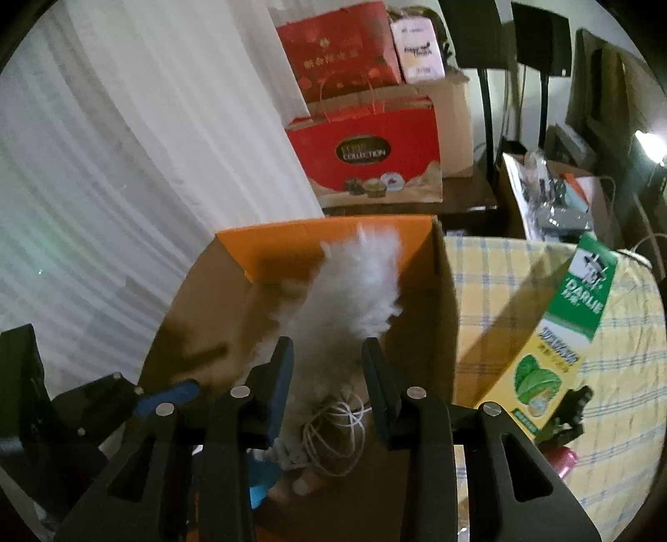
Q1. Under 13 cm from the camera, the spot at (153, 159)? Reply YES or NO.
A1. NO

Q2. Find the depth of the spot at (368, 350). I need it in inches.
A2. 4.0 in

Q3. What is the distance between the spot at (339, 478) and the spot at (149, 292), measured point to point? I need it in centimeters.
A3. 38.4 cm

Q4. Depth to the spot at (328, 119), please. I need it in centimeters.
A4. 45.9 cm

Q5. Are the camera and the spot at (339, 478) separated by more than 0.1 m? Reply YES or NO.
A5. YES

